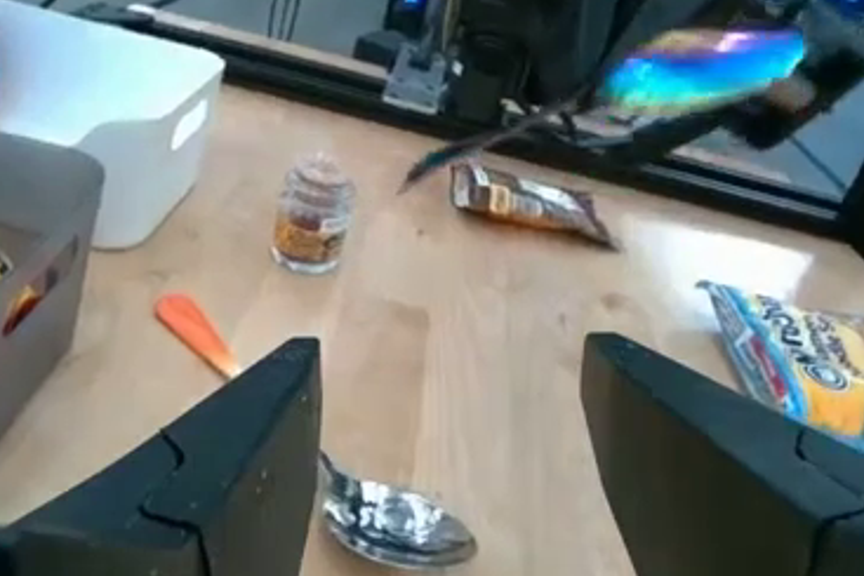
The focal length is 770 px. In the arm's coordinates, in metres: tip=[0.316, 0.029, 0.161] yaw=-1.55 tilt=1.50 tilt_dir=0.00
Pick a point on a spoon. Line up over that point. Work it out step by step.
Spoon: at (399, 523)
Spot straight below the gripper: below the image
Error right in the image ≈ 0.029 m
Error up in the image ≈ 0.110 m
Image right, in the arm's axes = (cos(yaw), sin(yaw)) = (cos(-1.55), sin(-1.55)) = (0.021, -1.000)
Image up, in the arm's axes = (-sin(yaw), cos(yaw)) = (1.000, 0.021)
Move = error right × image right + error up × image up = 0.029 × (0.021, -1.000) + 0.110 × (1.000, 0.021) = (0.111, -0.027) m
Target = tip + move = (0.316, 0.029) + (0.111, -0.027) = (0.427, 0.002) m
Distance to move = √(0.111² + (-0.027)²) = 0.114 m
Lined up to begin with (within 0.02 m)? 0.114 ≥ 0.02, so no
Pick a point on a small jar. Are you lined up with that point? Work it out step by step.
Small jar: at (311, 217)
Spot straight below the gripper: below the image
Error right in the image ≈ -0.021 m
Error up in the image ≈ 0.290 m
Image right, in the arm's axes = (cos(yaw), sin(yaw)) = (cos(-1.55), sin(-1.55)) = (0.021, -1.000)
Image up, in the arm's axes = (-sin(yaw), cos(yaw)) = (1.000, 0.021)
Move = error right × image right + error up × image up = -0.021 × (0.021, -1.000) + 0.290 × (1.000, 0.021) = (0.290, 0.027) m
Target = tip + move = (0.316, 0.029) + (0.290, 0.027) = (0.606, 0.056) m
Distance to move = √(0.290² + 0.027²) = 0.291 m
Lined up (within 0.02 m)? 0.291 ≥ 0.02, so no
